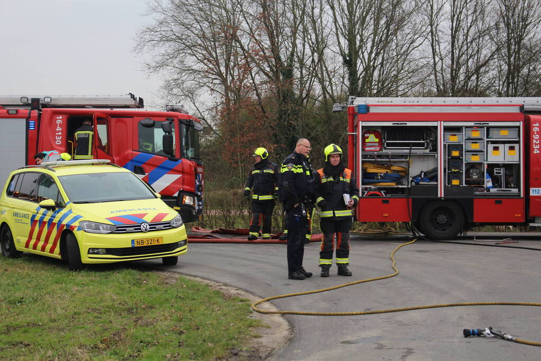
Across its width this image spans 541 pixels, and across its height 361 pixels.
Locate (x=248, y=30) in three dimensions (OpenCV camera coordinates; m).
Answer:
(-0.96, -6.62, 27.12)

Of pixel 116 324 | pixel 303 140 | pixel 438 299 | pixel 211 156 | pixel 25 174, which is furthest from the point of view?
pixel 211 156

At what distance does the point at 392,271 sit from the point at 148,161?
6729 mm

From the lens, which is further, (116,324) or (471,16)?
(471,16)

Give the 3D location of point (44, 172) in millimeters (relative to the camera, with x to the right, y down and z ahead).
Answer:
(-3850, -135, 10484)

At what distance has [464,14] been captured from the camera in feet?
99.5

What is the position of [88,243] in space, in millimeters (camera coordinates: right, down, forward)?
(-2654, 923, 8945)

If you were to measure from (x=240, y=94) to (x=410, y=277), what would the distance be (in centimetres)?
1861

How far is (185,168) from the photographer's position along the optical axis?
552 inches

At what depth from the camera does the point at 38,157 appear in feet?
41.0

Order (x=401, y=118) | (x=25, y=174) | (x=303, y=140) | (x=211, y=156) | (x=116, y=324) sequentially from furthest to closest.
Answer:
1. (x=211, y=156)
2. (x=401, y=118)
3. (x=25, y=174)
4. (x=303, y=140)
5. (x=116, y=324)

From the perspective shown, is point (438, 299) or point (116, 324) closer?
point (116, 324)

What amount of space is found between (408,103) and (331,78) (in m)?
15.2

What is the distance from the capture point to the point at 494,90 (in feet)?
95.9

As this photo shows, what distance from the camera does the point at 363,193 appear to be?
45.3ft

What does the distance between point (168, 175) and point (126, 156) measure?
1.07 m

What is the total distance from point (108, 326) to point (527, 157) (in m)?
10.8

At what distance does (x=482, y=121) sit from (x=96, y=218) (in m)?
8.81

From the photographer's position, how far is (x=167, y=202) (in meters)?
14.0

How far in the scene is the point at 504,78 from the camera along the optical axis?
28.8 meters

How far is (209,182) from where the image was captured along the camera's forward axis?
23250 mm

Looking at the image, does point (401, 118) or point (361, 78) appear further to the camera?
point (361, 78)

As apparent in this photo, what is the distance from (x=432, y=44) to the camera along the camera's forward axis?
30672 mm
